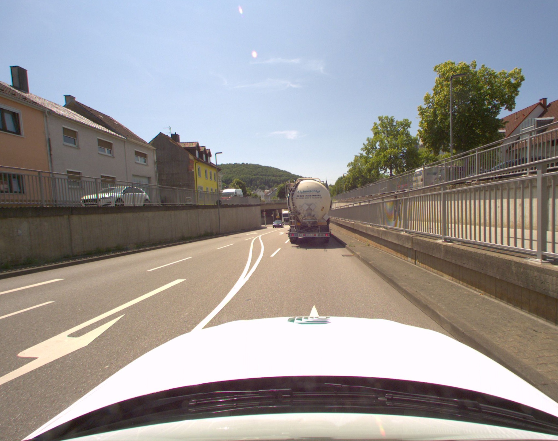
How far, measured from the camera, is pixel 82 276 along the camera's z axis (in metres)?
7.95

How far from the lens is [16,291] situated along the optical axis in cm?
651

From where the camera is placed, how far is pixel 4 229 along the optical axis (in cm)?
922

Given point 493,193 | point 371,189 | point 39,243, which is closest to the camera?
point 493,193

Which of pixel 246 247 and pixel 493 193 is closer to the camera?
pixel 493 193

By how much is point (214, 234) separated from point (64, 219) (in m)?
14.9

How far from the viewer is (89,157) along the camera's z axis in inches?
865

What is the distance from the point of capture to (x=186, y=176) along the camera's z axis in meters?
42.0

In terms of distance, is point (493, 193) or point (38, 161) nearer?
point (493, 193)

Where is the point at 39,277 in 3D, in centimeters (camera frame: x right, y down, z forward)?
(-670, 159, 812)

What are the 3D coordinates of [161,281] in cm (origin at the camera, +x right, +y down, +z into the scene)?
(-292, 152, 695)

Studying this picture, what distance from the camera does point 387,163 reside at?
25.9 metres

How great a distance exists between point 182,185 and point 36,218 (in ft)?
108

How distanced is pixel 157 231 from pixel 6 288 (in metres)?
10.5

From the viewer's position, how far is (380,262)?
25.2 feet

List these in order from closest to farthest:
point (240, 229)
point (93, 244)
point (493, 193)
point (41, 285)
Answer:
point (493, 193) → point (41, 285) → point (93, 244) → point (240, 229)

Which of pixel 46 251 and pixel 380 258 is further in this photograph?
pixel 46 251

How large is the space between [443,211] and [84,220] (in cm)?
1364

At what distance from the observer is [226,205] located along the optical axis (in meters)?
30.7

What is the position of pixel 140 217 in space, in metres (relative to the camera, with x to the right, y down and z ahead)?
(-7.78, -0.15, 15.72)

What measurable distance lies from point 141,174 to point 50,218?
1935cm

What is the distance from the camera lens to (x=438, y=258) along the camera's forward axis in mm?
5647

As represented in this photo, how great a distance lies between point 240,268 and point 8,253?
24.5ft
